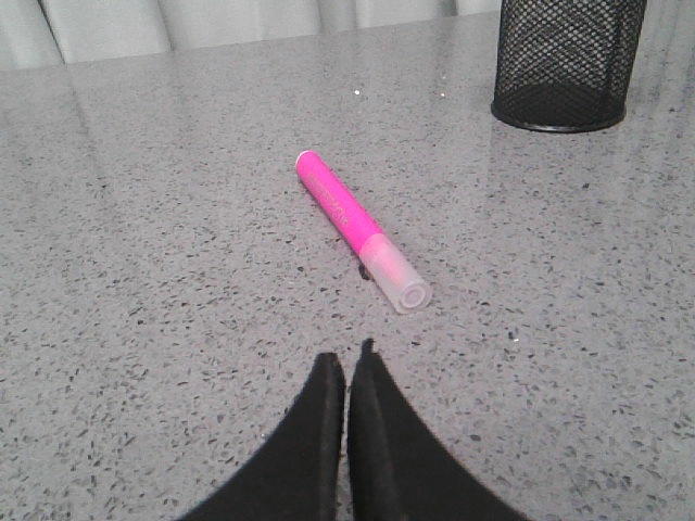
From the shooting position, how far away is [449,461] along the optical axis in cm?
7.4

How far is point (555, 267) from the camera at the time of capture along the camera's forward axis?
219mm

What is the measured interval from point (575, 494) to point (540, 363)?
45 mm

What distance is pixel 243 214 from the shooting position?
27.5cm

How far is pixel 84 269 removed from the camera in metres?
0.245

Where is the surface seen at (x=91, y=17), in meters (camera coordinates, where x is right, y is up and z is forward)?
(-0.251, 0.216, 0.529)

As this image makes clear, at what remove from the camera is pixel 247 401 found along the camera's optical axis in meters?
0.175

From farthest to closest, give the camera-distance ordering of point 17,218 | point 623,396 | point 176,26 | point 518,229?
point 176,26 > point 17,218 > point 518,229 > point 623,396

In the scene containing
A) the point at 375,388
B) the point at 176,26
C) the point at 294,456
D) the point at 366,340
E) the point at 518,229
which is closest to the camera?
the point at 294,456

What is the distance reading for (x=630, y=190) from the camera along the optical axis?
0.263m

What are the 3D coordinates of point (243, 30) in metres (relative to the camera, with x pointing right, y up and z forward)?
(-0.110, 0.219, 0.566)

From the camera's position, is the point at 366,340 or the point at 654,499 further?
the point at 366,340

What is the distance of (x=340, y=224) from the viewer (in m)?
0.245

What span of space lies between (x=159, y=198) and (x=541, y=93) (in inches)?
9.04

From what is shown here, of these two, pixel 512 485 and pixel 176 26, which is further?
pixel 176 26

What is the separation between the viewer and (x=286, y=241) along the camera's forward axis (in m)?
0.251

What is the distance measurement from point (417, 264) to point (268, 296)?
64mm

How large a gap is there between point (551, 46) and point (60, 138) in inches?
13.01

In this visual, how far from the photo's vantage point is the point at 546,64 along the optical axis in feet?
1.021

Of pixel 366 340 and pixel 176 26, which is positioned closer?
pixel 366 340

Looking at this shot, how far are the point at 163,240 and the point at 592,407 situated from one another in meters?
0.196

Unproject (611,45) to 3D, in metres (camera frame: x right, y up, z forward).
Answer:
(0.145, 0.107, 0.297)

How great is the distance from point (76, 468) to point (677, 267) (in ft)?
0.733
